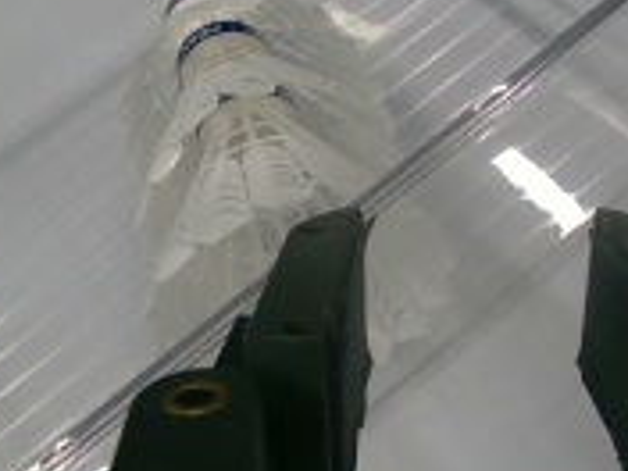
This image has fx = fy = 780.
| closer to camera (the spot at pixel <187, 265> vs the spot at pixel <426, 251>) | spot at pixel <187, 265> |
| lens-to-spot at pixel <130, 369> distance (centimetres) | 20.9 |
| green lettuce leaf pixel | Not in view |
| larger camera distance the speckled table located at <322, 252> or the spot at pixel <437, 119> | Speckled table not found |
